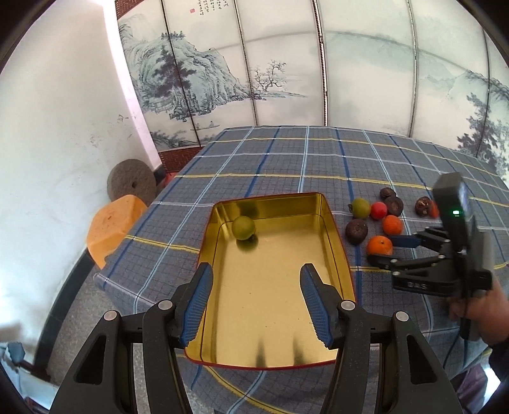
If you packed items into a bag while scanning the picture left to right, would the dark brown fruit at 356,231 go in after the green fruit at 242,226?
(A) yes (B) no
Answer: (A) yes
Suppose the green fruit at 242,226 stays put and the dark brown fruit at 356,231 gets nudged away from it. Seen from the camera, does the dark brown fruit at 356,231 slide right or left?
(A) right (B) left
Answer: (A) right
